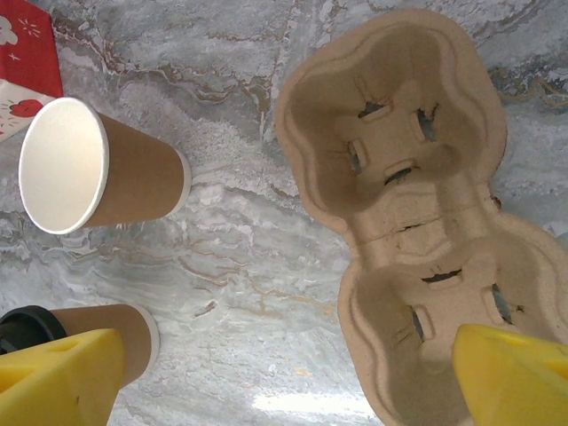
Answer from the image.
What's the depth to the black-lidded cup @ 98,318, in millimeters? 261 mm
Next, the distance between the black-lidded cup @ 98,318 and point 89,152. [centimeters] 13 cm
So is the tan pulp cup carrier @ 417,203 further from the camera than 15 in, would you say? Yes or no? no
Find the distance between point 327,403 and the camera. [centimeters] 23 cm
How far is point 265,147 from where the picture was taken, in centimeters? 26 cm
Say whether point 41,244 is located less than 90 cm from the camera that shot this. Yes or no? yes
